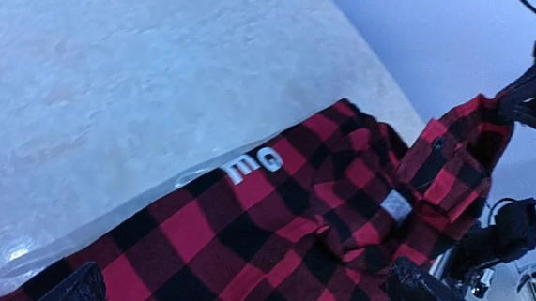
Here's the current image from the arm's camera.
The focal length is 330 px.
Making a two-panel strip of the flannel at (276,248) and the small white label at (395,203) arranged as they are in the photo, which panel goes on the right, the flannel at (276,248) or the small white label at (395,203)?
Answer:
The small white label
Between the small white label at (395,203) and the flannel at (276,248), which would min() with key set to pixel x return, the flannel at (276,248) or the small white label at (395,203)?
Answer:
The flannel
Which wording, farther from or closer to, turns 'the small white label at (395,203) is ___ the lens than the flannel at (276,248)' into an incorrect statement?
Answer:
Closer to
